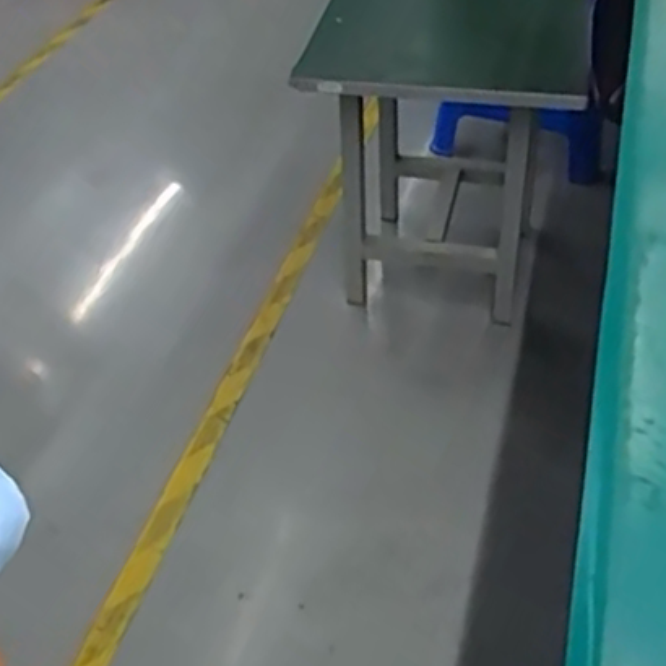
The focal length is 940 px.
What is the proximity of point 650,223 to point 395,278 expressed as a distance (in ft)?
3.726

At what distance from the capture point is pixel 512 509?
4.294 feet

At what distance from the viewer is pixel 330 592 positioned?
1.227 metres

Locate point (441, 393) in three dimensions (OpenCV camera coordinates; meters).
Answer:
(0.168, 0.093, 1.493)

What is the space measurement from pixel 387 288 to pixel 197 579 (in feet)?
2.112

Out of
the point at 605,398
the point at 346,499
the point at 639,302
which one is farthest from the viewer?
the point at 346,499

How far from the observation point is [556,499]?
1294 mm

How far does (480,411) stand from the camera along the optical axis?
145.7cm

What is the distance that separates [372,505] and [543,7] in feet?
2.469

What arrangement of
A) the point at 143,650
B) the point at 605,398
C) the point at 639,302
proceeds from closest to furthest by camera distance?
the point at 605,398
the point at 639,302
the point at 143,650

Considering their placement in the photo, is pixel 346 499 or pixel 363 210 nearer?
pixel 346 499

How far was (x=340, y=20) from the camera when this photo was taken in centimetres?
134.0

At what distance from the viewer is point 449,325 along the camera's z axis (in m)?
1.576

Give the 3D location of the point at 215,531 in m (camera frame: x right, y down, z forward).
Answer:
(-0.158, 0.263, 1.288)

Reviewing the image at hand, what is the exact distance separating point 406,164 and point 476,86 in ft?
1.713

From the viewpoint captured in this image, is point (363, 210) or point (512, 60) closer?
point (512, 60)

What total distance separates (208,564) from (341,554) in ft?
0.572

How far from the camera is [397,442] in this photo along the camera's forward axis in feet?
4.715

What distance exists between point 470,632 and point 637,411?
812mm

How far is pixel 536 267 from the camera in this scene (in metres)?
1.644

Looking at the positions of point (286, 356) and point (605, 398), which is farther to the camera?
point (286, 356)

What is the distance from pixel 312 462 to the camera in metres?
1.399

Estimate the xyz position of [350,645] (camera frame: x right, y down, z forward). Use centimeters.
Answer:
(1.9, 36.6, 116.0)
